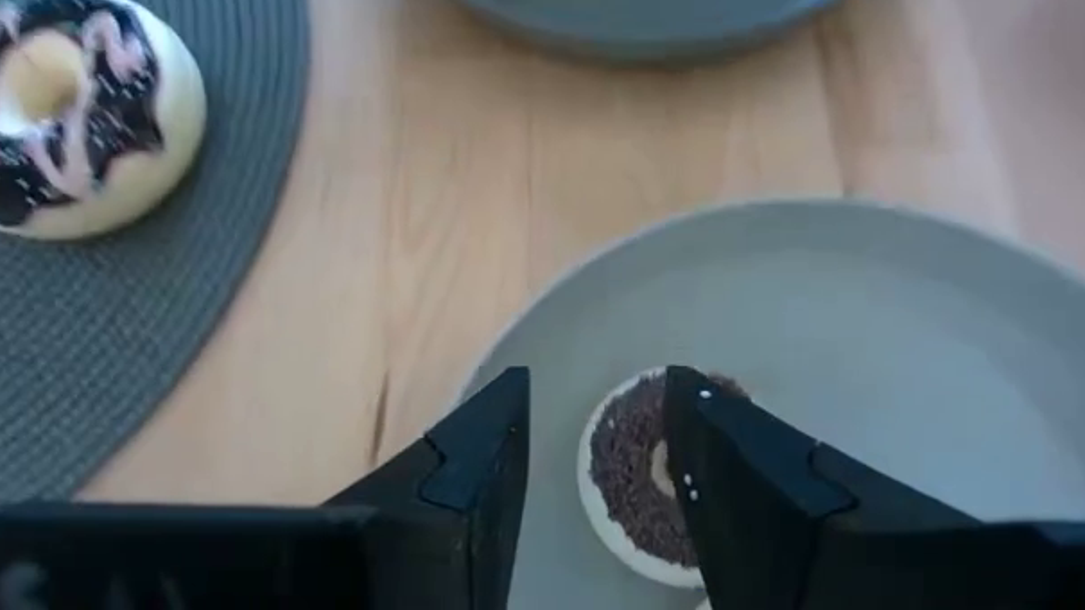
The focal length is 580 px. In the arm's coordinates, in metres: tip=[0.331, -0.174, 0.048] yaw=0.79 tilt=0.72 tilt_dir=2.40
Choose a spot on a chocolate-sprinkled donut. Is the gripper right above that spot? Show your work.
Chocolate-sprinkled donut: at (644, 499)
Spot straight below the gripper: (572, 430)
Error right in the picture ≈ 0.015 m
Error up in the picture ≈ -0.018 m
Picture right, in the arm's axes = (cos(yaw), sin(yaw)) = (cos(0.79), sin(0.79)) = (0.704, 0.710)
Picture up, in the arm's axes = (-sin(yaw), cos(yaw)) = (-0.710, 0.704)
Move = error right * picture right + error up * picture up = 0.015 * (0.704, 0.710) + (-0.018) * (-0.710, 0.704) = (0.023, -0.002) m
Target = tip + move = (0.331, -0.174) + (0.023, -0.002) = (0.354, -0.176) m
Length of the move = sqrt(0.023^2 + (-0.002)^2) = 0.023 m
Lined up (within 0.02 m)? 0.023 >= 0.02, so no
